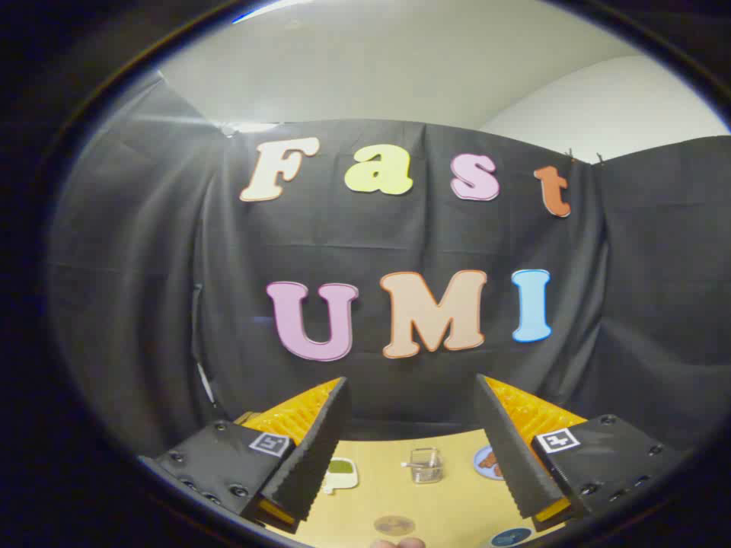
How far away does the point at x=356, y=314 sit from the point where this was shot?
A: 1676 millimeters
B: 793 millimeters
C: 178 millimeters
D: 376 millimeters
B: 793 millimeters

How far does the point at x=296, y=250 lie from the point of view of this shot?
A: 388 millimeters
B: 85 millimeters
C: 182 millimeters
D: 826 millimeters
D: 826 millimeters

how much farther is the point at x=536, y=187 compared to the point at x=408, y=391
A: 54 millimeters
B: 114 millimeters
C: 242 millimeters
B: 114 millimeters

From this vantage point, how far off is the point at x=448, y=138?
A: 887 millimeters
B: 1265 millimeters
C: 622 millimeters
A: 887 millimeters

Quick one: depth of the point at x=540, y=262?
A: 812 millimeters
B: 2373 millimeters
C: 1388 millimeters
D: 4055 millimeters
A: 812 millimeters

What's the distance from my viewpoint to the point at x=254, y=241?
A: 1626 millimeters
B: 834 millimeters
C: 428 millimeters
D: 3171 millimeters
B: 834 millimeters

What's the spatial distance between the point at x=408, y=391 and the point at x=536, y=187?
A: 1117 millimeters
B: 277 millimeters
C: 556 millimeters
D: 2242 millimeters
A: 1117 millimeters

